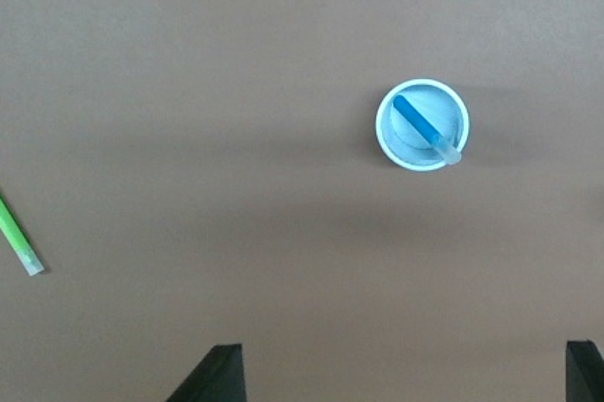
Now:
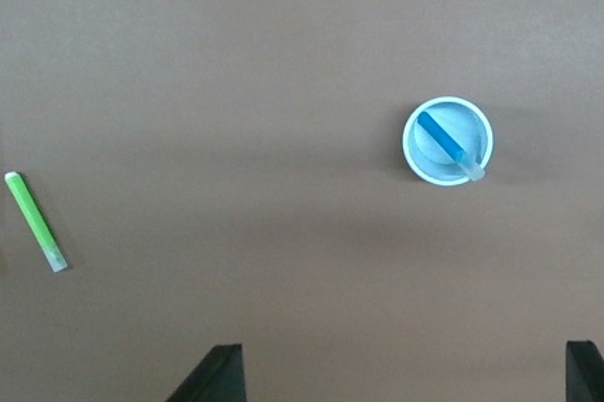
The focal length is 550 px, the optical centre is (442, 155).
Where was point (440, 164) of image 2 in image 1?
[418, 149]
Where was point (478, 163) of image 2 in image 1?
[455, 146]
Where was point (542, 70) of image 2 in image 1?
[519, 47]
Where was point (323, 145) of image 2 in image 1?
[297, 134]
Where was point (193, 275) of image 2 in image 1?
[172, 272]
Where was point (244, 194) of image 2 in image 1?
[219, 188]
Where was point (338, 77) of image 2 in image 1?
[310, 63]
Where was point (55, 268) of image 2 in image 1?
[31, 271]
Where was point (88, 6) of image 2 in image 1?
[46, 0]
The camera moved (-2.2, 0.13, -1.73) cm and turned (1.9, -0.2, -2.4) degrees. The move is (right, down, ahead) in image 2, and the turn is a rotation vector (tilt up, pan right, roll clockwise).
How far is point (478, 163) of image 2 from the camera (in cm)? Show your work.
Match in image 1: (455, 146)
Lens distortion: small
Corrected for the turn = (455, 146) rotated by (-1.9, 0.2, 2.4) degrees = (457, 165)
Shift in x = 457 - 478 = -21 px
Pixels from centre = 457 - 442 = 15 px
Depth = (focal length * move right - pixels from centre * move ahead) / shift = (550 * (-2.2) - 15 * (-1.73)) / (-21) = (-1210 - (-25.95)) / (-21) = -1184.05 / (-21) = 56.4 cm
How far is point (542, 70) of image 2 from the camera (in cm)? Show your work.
Match in image 1: (519, 47)
Lens distortion: small
Corrected for the turn = (519, 47) rotated by (-1.9, 0.2, 2.4) degrees = (525, 69)
Shift in x = 525 - 542 = -17 px
Pixels from centre = 525 - 442 = 83 px
Depth = (focal length * move right - pixels from centre * move ahead) / shift = (550 * (-2.2) - 83 * (-1.73)) / (-17) = (-1210 - (-143.59)) / (-17) = -1066.41 / (-17) = 62.7 cm
